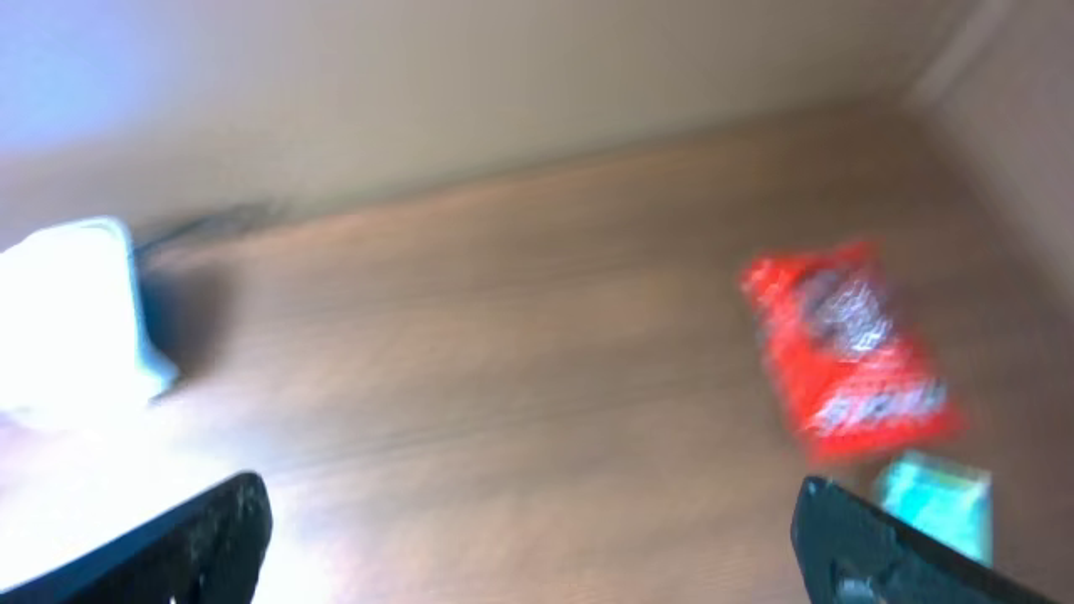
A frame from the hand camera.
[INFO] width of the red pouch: 4.2 inches
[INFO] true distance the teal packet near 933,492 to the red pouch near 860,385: 3.2 inches
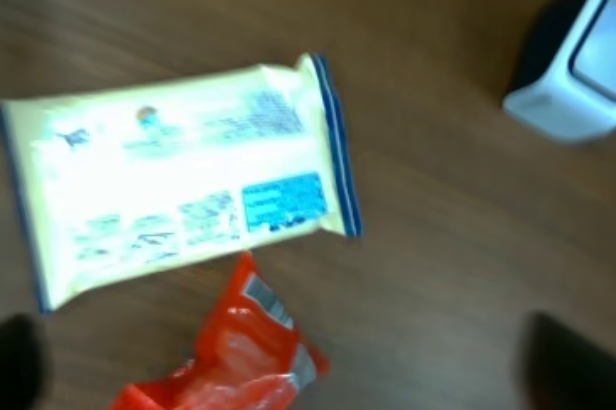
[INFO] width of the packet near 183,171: 4.8 inches
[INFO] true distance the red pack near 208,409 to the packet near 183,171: 5.9 inches
